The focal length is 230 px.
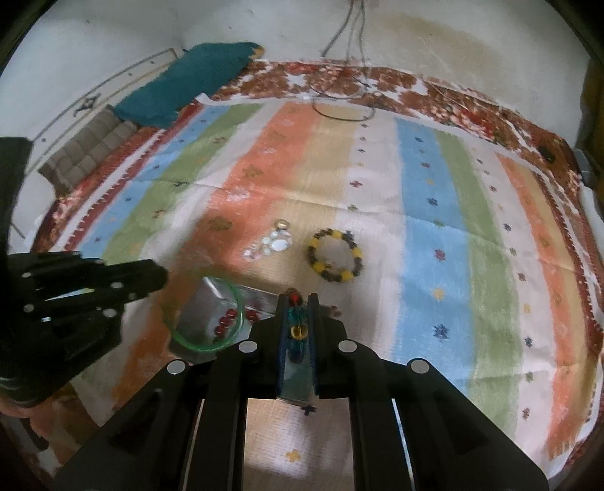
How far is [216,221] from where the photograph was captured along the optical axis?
342 mm

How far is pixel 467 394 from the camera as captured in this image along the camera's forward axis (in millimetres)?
182

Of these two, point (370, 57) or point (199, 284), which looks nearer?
point (199, 284)

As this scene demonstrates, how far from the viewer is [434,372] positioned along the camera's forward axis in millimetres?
61

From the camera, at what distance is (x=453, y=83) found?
610 mm

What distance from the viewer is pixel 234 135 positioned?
1.619 feet

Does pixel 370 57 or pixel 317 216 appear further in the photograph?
pixel 370 57

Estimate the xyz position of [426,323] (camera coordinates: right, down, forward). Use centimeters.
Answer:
(15.1, 9.2, 24.2)

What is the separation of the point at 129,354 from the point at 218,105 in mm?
739

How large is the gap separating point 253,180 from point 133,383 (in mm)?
371

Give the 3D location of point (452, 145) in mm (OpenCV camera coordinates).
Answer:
(396, -267, 475)

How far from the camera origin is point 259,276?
291 mm

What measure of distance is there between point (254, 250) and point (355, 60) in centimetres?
89.9

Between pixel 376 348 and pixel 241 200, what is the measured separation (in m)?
0.293

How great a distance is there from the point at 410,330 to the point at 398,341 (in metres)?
0.022

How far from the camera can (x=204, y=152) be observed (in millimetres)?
463

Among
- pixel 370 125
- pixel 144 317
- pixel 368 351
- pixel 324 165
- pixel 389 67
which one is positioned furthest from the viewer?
pixel 389 67

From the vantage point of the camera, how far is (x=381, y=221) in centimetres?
33.0

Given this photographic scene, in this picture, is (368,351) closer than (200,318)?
Yes

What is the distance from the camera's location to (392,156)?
16.92 inches

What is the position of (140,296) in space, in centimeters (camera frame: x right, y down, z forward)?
(-10.2, 3.1, 11.9)

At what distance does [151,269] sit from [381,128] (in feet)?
1.838

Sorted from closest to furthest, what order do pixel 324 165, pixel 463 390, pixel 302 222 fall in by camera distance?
pixel 463 390 → pixel 302 222 → pixel 324 165
